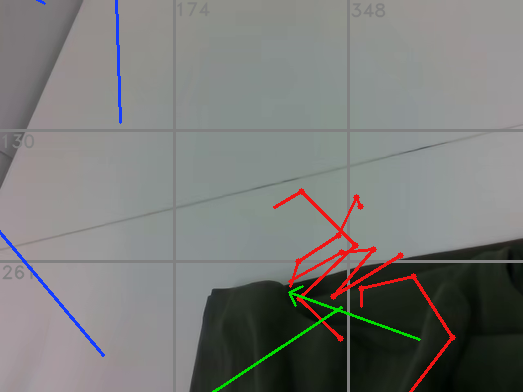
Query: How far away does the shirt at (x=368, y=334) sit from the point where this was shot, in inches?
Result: 11.7
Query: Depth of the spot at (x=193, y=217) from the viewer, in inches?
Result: 18.8
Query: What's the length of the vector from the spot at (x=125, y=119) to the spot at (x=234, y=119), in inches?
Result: 8.7
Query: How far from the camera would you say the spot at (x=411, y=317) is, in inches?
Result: 11.3
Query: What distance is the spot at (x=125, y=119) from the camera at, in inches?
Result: 26.3
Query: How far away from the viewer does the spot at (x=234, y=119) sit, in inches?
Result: 20.2
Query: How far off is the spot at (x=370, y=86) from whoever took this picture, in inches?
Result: 16.3
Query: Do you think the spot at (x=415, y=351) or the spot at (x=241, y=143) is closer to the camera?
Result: spot at (x=415, y=351)
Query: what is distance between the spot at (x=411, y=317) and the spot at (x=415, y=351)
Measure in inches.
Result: 0.8
